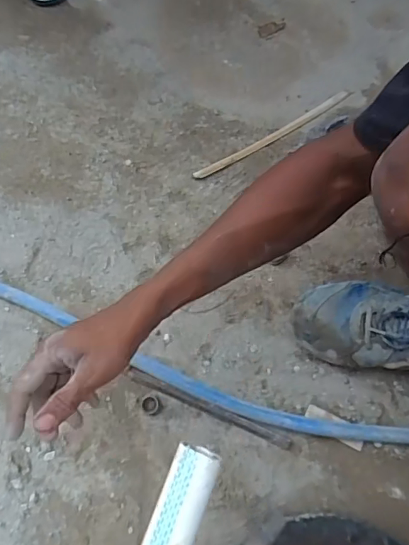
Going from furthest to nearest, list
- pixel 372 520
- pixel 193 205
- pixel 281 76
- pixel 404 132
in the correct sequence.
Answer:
pixel 281 76 > pixel 193 205 > pixel 372 520 > pixel 404 132

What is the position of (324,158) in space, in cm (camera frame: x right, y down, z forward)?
(10.7, -10.1, 40.8)

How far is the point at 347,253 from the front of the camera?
655 mm

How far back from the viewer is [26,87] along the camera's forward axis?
783 millimetres

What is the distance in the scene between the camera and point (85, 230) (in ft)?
2.24

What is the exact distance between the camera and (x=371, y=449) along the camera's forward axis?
22.30 inches

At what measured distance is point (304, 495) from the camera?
1.826 ft

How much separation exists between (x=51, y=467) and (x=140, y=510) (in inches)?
4.49

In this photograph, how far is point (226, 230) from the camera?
43.8 centimetres

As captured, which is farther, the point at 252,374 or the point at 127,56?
the point at 127,56

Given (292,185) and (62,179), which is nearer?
(292,185)

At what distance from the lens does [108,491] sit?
22.05 inches

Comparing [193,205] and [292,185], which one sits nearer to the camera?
[292,185]

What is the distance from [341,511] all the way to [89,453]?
0.972 ft

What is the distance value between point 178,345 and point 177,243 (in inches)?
5.70

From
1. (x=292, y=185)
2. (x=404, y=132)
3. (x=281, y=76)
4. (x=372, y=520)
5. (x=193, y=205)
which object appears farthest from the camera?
(x=281, y=76)

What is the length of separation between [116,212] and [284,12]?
1.612 ft

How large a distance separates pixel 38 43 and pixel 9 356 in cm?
54.4

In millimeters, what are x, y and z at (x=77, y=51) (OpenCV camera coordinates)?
(-221, -388, 815)

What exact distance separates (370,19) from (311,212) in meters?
0.59

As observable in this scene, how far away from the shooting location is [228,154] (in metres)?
0.72

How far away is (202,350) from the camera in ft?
2.01

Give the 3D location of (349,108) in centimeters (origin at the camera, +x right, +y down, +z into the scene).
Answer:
(23.7, -26.9, 74.7)
